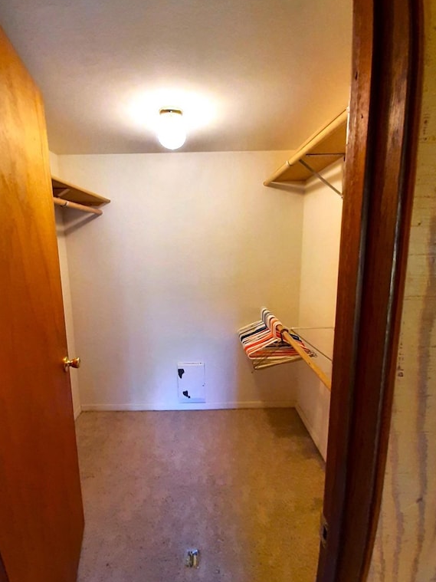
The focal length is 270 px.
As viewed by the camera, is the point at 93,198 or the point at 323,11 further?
the point at 93,198

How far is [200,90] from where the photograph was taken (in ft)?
4.12

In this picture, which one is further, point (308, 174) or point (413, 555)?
point (308, 174)

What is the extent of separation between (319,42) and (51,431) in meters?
1.77

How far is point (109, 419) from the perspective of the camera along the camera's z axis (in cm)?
242

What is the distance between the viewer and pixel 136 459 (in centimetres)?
200

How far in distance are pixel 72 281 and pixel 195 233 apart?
45.3 inches

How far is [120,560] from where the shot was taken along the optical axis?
1.38m

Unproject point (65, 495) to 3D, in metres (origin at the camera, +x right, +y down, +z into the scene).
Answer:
(-0.65, 0.86, 1.16)

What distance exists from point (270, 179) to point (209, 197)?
518 millimetres

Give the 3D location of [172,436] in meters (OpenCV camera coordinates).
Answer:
(-0.37, 1.17, 2.23)

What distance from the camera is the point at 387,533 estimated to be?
55 cm

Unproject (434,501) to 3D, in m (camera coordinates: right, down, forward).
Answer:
(0.40, 0.39, 0.54)

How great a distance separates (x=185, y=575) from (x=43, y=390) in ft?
3.80

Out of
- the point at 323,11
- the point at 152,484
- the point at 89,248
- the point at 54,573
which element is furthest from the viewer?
the point at 89,248

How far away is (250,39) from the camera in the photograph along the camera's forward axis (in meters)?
0.95

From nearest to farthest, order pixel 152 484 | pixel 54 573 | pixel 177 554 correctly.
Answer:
pixel 54 573, pixel 177 554, pixel 152 484

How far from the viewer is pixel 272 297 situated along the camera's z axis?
2428 millimetres

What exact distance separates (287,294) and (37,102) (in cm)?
210

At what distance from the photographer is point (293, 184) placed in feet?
7.34

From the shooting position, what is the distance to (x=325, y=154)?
5.06 ft

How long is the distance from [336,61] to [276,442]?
240 cm

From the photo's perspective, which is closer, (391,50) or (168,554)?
(391,50)
